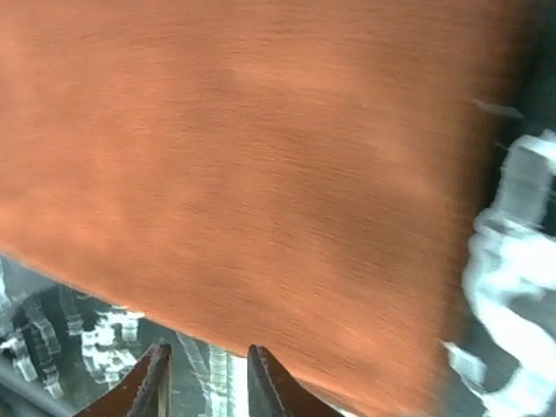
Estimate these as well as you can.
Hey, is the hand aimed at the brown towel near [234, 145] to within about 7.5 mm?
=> No.
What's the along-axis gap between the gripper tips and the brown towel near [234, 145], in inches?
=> 3.0 in.
